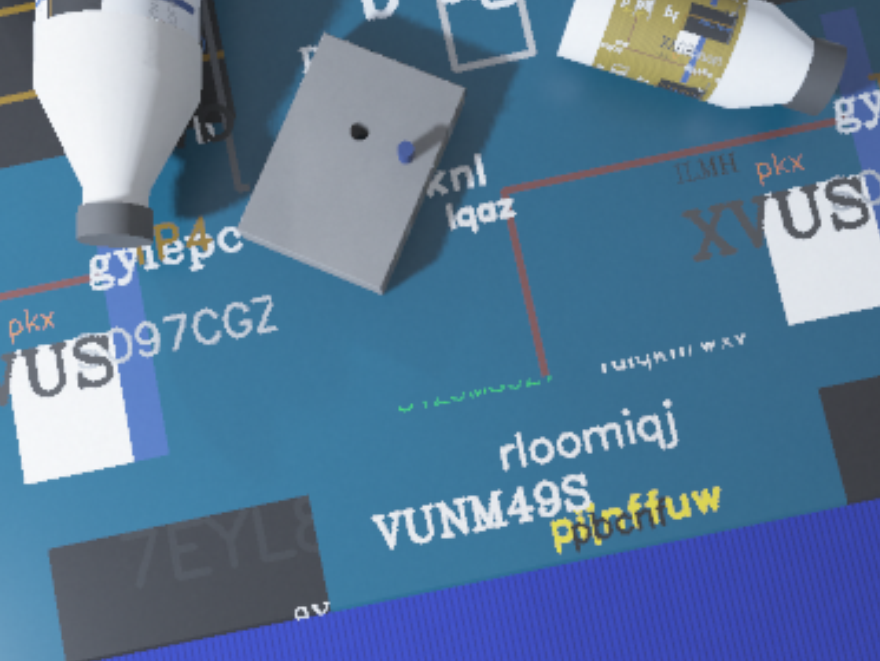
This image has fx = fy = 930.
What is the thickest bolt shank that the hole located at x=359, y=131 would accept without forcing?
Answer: 8 mm.
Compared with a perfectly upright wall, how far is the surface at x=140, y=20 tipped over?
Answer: 58°.
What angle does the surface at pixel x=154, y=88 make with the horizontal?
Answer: 51°.
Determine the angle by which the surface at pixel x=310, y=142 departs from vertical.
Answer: 90°.
